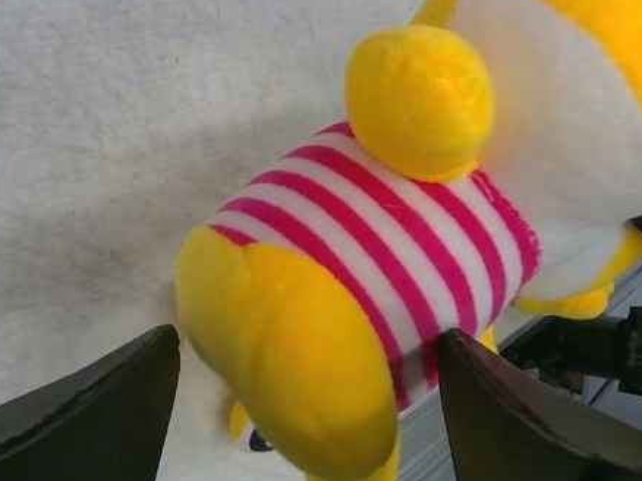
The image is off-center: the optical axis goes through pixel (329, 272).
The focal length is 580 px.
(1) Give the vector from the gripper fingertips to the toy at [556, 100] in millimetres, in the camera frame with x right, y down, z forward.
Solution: [54, -54, -25]
